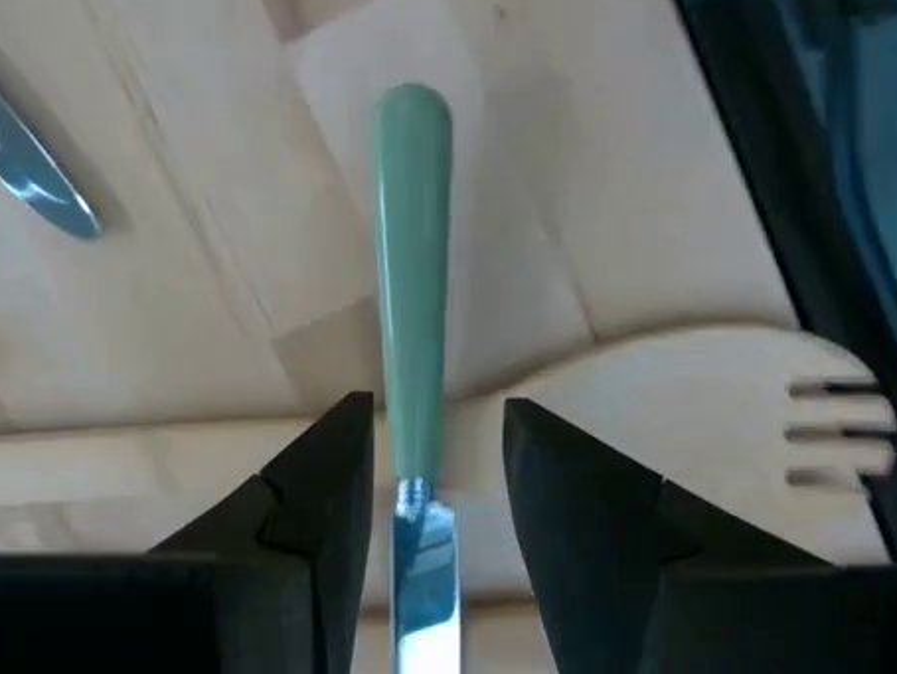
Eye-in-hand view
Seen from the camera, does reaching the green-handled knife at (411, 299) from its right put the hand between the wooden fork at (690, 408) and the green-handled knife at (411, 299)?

Yes.

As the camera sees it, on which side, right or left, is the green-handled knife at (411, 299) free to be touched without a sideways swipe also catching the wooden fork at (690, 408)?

Left.

